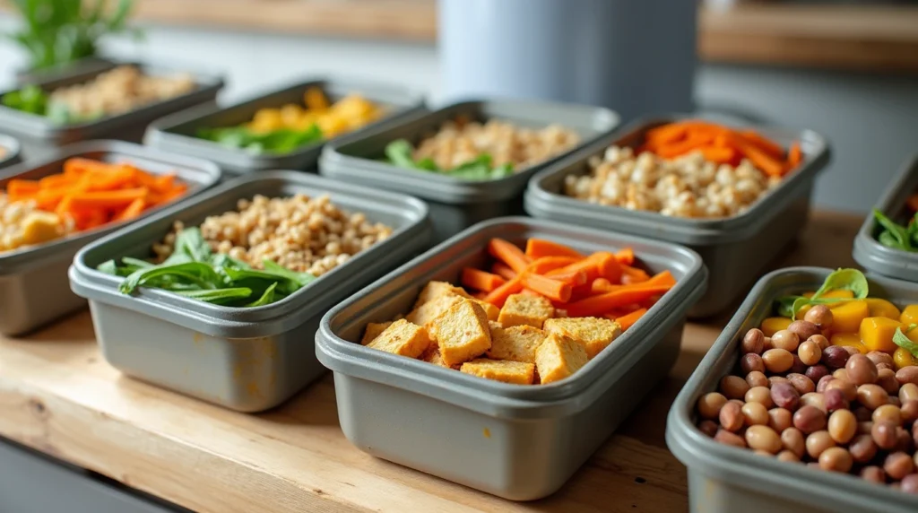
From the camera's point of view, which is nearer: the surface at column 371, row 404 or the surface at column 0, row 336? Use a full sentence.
Of the surface at column 371, row 404 and the surface at column 0, row 336, the one in front from the camera's view is the surface at column 371, row 404.
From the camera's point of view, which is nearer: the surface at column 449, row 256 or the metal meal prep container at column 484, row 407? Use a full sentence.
Of the surface at column 449, row 256 and the metal meal prep container at column 484, row 407, the one in front from the camera's view is the metal meal prep container at column 484, row 407.
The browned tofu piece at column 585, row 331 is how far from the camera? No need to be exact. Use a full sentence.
The camera sees the browned tofu piece at column 585, row 331 at a depth of 72 cm.
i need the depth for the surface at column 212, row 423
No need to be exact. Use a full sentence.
The camera sees the surface at column 212, row 423 at a depth of 76 cm.
